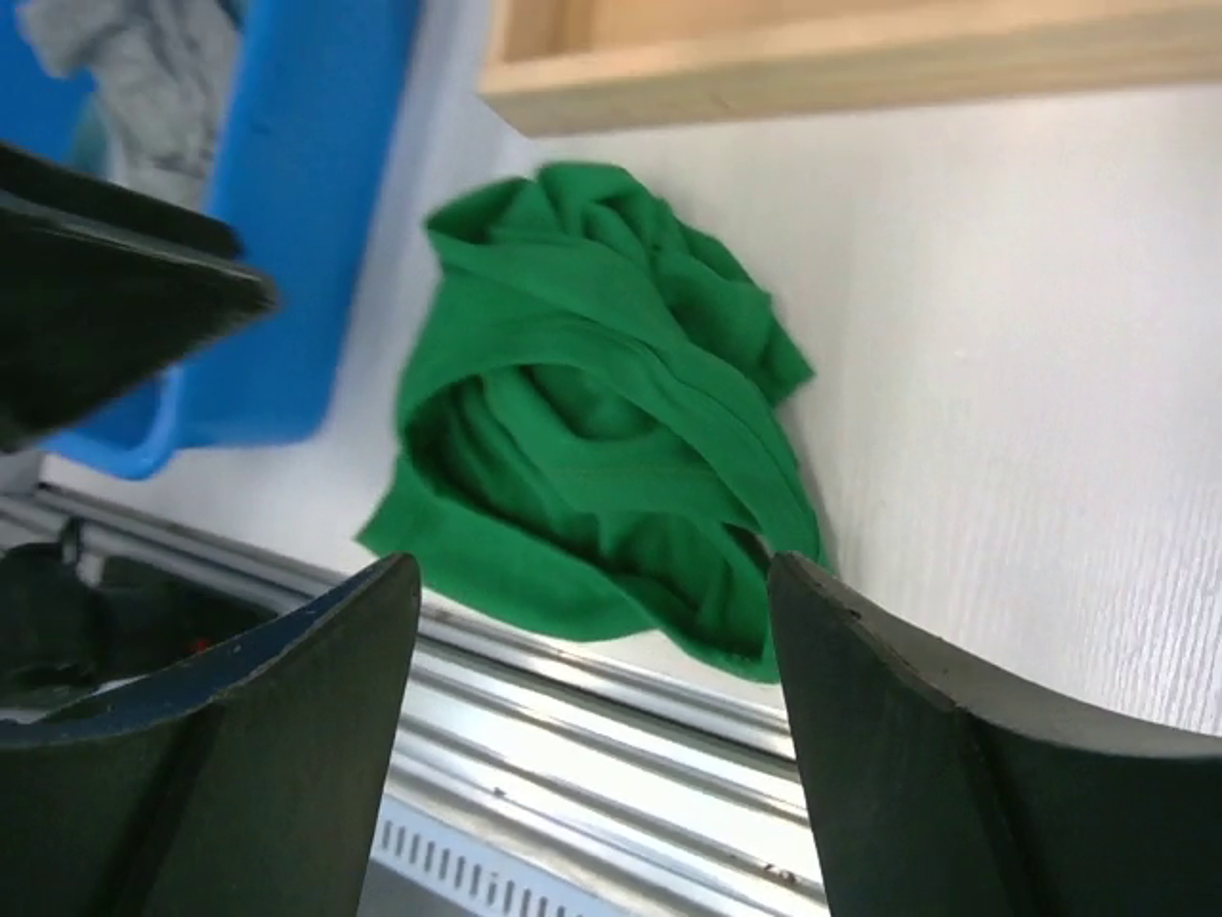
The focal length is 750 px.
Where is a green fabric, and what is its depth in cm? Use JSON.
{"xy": [596, 472], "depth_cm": 32.7}
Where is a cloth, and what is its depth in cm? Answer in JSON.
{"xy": [159, 58], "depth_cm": 46.5}
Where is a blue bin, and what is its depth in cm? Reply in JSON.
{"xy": [325, 62], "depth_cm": 42.4}
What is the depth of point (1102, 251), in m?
0.31
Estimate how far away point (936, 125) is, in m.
0.34
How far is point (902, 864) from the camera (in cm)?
8.2
